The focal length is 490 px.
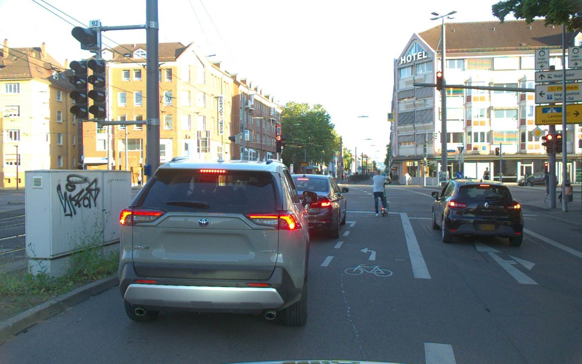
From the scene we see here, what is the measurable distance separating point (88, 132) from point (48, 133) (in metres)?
8.41

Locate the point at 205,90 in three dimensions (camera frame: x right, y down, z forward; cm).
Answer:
(-1326, -1244, 7199)

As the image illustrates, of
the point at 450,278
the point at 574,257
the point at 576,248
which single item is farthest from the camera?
the point at 576,248

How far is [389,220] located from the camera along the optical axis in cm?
1606

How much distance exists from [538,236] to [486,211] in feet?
9.85

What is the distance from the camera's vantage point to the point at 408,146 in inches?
2684

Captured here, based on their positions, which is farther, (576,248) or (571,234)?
(571,234)

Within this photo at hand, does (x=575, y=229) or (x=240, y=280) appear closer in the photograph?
(x=240, y=280)

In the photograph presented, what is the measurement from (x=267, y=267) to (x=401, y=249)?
656 centimetres

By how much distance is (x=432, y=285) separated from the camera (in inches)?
277

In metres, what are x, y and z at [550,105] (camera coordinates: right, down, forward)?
(11.48, -3.18, 22.04)

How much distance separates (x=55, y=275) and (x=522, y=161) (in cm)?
7147

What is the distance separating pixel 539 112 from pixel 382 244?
15.1 meters

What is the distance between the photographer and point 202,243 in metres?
4.18

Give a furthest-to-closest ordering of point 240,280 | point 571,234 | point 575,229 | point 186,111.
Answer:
point 186,111 → point 575,229 → point 571,234 → point 240,280

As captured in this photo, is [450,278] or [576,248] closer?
[450,278]

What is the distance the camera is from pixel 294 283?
4.40 metres

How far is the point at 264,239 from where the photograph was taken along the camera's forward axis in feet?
14.0

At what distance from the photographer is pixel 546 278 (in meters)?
7.63

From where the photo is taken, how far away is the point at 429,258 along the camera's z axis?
917cm

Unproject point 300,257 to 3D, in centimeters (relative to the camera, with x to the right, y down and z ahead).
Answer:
(4, 68, 445)

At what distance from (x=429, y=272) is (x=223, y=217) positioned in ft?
15.7

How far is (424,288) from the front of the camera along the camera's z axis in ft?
22.5
